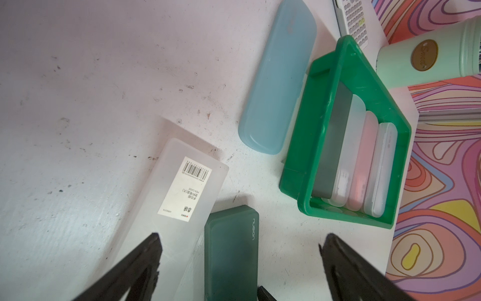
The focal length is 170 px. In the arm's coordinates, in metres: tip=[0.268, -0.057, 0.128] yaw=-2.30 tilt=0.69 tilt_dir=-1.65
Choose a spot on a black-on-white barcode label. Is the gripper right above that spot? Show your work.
Black-on-white barcode label: pixel (184, 192)
Where the gripper would land: (192, 195)
Gap right in the picture ≈ -0.008 m
Gap up in the picture ≈ 0.004 m
Picture right, in the arm's axes = (cos(yaw), sin(yaw)) = (cos(-2.30), sin(-2.30)) = (-0.666, -0.746)
Picture up, in the arm's axes = (-sin(yaw), cos(yaw)) = (0.746, -0.666)
Move = gap right · picture right + gap up · picture up = -0.008 · (-0.666, -0.746) + 0.004 · (0.746, -0.666) = (0.008, 0.003) m
New position = tip + move = (0.268, -0.057) + (0.008, 0.003) = (0.276, -0.054) m
Length of the move = √(0.008² + 0.003²) = 0.009 m
Lined up (within 0.02 m)? 0.009 < 0.02, so yes
